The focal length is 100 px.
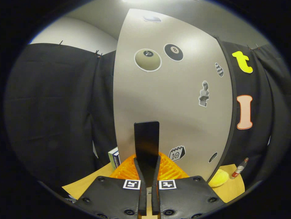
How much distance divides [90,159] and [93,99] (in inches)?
29.50

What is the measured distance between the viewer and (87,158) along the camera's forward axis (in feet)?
2.656

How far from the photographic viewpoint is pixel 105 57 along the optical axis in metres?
0.996

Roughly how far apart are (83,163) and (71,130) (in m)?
0.411

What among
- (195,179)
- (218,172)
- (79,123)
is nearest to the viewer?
(195,179)

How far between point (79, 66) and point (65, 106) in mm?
541

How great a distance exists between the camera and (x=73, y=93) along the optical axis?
2.664 feet

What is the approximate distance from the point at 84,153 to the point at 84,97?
0.671 m

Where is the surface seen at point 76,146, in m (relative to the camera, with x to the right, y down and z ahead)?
(-0.683, 0.401, 0.749)

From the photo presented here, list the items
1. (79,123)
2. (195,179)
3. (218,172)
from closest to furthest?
(195,179), (218,172), (79,123)

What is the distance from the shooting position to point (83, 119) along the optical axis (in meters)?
0.877

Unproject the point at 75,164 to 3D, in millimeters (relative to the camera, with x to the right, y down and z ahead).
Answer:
(-715, 611, 663)

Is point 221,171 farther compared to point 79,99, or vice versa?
point 79,99

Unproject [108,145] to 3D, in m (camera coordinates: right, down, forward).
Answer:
(-0.381, 0.413, 0.912)

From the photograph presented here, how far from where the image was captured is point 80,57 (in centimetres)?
83.9

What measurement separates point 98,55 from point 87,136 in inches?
46.56

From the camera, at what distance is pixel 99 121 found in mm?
946

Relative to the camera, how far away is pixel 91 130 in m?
0.938

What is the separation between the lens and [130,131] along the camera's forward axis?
0.428 feet

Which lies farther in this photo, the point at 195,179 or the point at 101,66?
the point at 101,66

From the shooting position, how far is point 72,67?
2.538 feet

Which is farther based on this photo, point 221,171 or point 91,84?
point 91,84

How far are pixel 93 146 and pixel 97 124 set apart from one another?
310 mm
